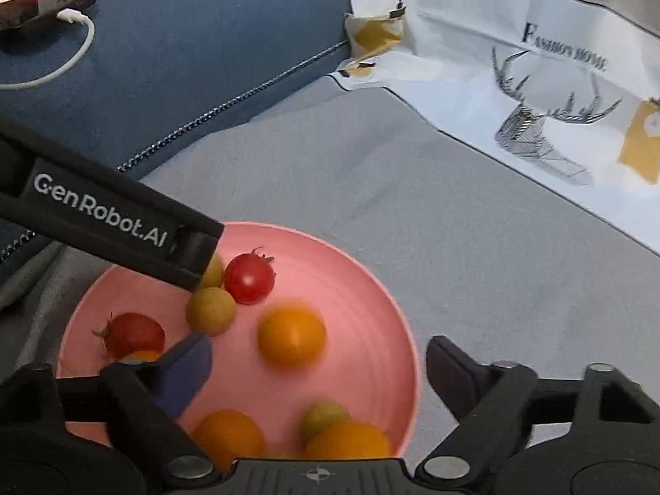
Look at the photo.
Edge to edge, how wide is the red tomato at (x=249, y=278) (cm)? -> The red tomato at (x=249, y=278): about 3.2 centimeters.
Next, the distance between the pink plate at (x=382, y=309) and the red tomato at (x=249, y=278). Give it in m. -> That's roughly 0.081 meters.
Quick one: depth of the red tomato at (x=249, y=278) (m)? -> Roughly 0.260 meters from the viewpoint.
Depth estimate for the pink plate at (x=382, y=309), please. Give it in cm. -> I'd estimate 25.5 centimeters.
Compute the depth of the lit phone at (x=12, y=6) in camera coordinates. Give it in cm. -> It's about 20.6 centimeters away.
